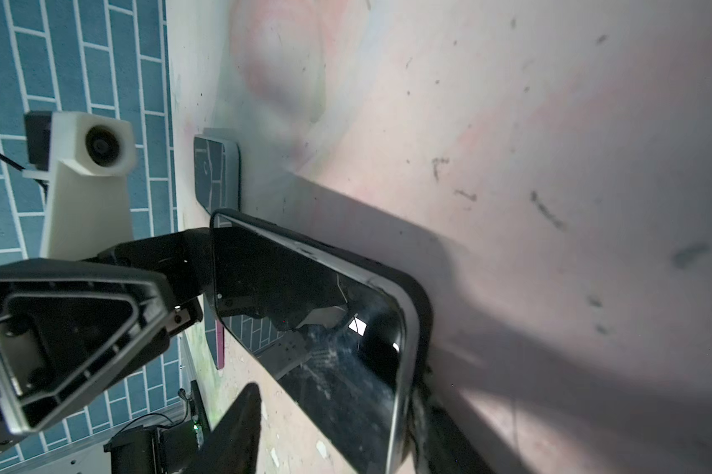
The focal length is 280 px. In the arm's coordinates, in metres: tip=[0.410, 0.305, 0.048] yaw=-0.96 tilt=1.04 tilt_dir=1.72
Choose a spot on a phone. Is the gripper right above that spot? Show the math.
Phone: pixel (329, 316)
Going straight down, the gripper lands at: (363, 380)
Error right in the picture: about -0.016 m
Error up in the picture: about 0.019 m
Picture right, in the arm's axes = (cos(yaw), sin(yaw)) = (cos(-0.96), sin(-0.96)) = (0.574, -0.819)
Picture up, in the arm's axes = (-sin(yaw), cos(yaw)) = (0.819, 0.574)
Move = error right * picture right + error up * picture up = -0.016 * (0.574, -0.819) + 0.019 * (0.819, 0.574) = (0.006, 0.024) m
Target = tip + move = (0.410, 0.305) + (0.006, 0.024) = (0.416, 0.329) m
Distance to move = sqrt(0.006^2 + 0.024^2) = 0.025 m
Lined up (within 0.02 m)? 0.025 >= 0.02, so no
